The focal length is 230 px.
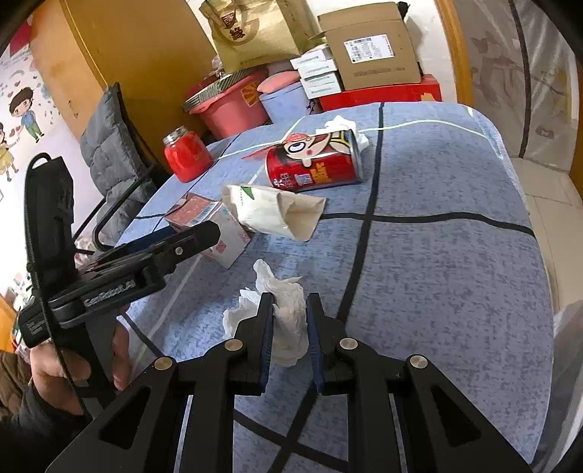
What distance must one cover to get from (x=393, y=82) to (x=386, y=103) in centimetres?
33.2

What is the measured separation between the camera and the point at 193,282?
200 mm

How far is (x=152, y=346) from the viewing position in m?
0.162

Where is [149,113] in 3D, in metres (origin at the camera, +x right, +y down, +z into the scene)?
(-0.503, -0.445, 0.620)

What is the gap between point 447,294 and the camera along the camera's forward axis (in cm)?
10.8

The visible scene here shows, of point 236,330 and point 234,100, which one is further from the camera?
point 234,100

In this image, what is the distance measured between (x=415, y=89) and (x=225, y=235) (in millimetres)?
685

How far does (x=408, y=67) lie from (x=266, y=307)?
2.382ft

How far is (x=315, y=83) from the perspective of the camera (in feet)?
2.031

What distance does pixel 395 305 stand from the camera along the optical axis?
119mm

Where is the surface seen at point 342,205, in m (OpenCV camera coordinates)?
(0.044, -0.027, 0.194)

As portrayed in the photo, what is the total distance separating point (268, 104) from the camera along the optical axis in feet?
2.404

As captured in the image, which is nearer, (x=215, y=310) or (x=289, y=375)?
(x=289, y=375)

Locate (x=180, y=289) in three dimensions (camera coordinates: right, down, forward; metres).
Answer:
(-0.108, 0.051, 0.201)

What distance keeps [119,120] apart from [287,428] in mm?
701

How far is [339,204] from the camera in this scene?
0.646 ft

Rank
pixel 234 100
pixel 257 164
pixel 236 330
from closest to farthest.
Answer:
pixel 236 330
pixel 257 164
pixel 234 100

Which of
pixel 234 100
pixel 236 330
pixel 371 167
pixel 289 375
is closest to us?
pixel 236 330

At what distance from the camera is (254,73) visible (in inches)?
28.76

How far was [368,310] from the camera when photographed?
0.124m

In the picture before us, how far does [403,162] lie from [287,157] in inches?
4.50

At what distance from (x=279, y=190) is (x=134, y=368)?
0.208 m

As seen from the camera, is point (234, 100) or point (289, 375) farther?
point (234, 100)
